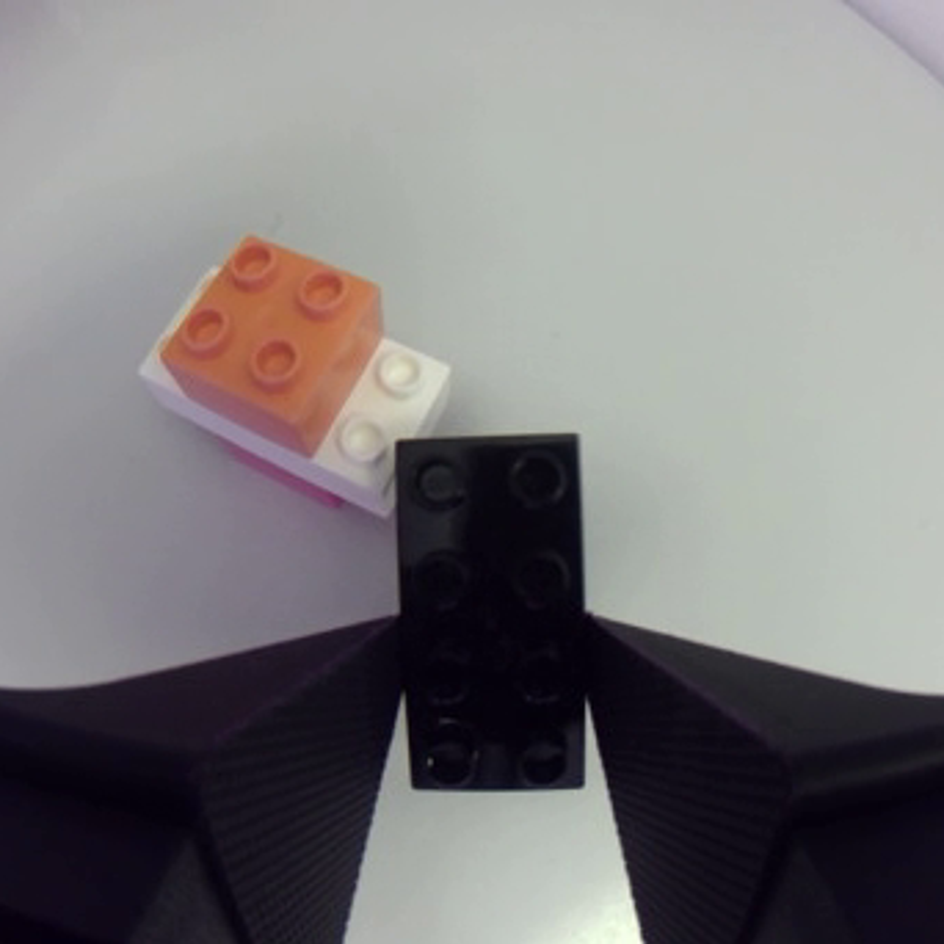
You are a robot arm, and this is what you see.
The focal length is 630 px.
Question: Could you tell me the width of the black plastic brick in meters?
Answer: 0.029

